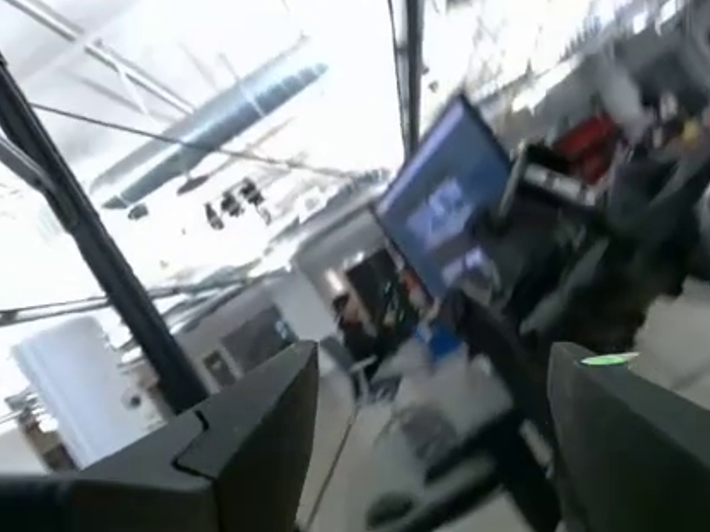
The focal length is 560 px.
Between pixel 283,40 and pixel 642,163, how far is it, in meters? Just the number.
3.96

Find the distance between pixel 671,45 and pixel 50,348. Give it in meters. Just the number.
5.55

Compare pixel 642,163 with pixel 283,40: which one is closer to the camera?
pixel 642,163

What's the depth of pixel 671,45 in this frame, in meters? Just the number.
4.59

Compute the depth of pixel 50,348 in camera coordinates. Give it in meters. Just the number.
4.18

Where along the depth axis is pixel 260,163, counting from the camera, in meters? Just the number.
5.02

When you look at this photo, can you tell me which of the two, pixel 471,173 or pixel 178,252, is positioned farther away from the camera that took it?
pixel 178,252

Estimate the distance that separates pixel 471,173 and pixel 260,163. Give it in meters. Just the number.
4.17

